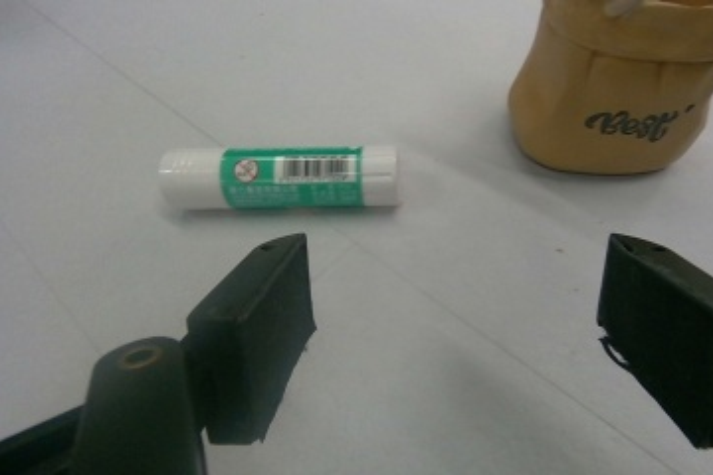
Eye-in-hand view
Which of the image's two halves, right or left, should you print if you want the glue stick at [214, 179] out of the print?
a. right b. left
a
Sweeping upward from the bottom border of the picture, would the small tan pouch at [628, 64] be reached after the glue stick at [214, 179]?
a. yes b. no
a
If the photo were rotated 180 degrees, which side would the small tan pouch at [628, 64] end up on, right or left?
a. right b. left
b
If the image is rotated 180 degrees, which side of the glue stick at [214, 179] does the small tan pouch at [628, 64] end up on: right or left?
a. right b. left
b
